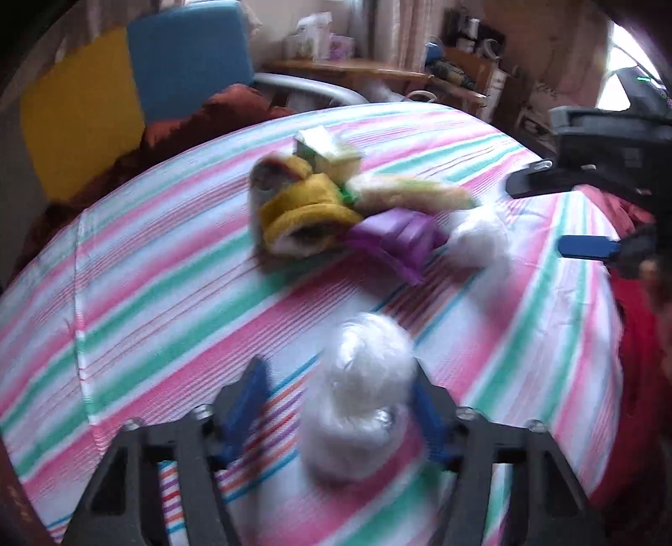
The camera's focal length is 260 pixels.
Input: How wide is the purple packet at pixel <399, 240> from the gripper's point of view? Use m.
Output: The purple packet at pixel <399, 240> is roughly 0.045 m across.
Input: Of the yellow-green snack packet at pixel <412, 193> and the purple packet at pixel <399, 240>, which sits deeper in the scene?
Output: Of the yellow-green snack packet at pixel <412, 193> and the purple packet at pixel <399, 240>, the camera is farther from the yellow-green snack packet.
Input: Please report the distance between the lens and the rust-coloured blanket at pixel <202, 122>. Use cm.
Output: The rust-coloured blanket at pixel <202, 122> sits 29.5 cm from the camera.
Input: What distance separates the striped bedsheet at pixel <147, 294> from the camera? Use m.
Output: In this image, the depth of the striped bedsheet at pixel <147, 294> is roughly 0.141 m.
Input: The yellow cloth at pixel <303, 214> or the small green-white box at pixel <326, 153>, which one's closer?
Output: When the small green-white box at pixel <326, 153> and the yellow cloth at pixel <303, 214> are compared by distance to the camera, the closer is the yellow cloth.
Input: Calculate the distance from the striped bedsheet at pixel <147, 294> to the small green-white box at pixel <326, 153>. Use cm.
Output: The segment joining the striped bedsheet at pixel <147, 294> and the small green-white box at pixel <326, 153> has a length of 17.5 cm.
